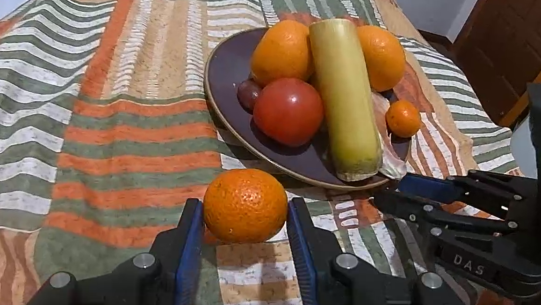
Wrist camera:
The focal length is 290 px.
If the striped patchwork cloth located at 83,113 slid sideways at a constant speed, which way, left or right, would get it out of the photo sooner?
(1) right
(2) left
(2)

If the image centre were the origin and the x-axis pointed right, would the striped patchwork cloth located at 83,113's x value be negative or positive?
(1) negative
(2) positive
(1)

